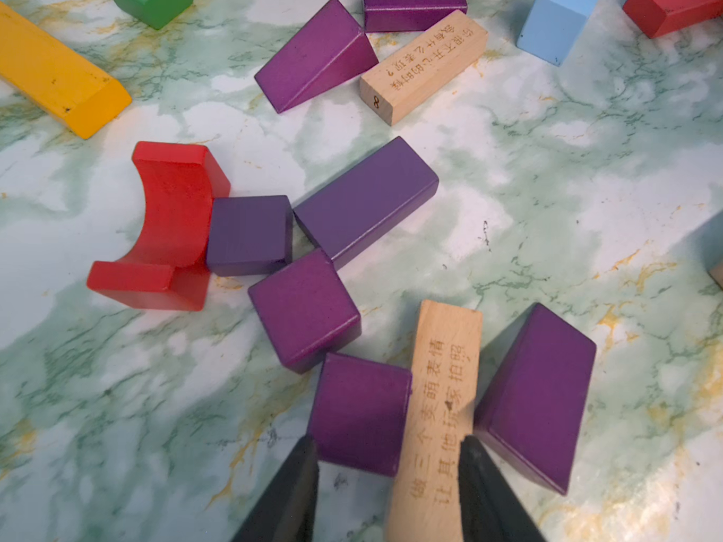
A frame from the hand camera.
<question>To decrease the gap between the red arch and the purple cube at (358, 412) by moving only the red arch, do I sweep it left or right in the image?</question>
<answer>right</answer>
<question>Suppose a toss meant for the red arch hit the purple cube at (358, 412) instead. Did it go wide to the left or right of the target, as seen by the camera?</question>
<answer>right</answer>
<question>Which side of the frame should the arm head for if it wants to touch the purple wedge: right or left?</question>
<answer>right</answer>
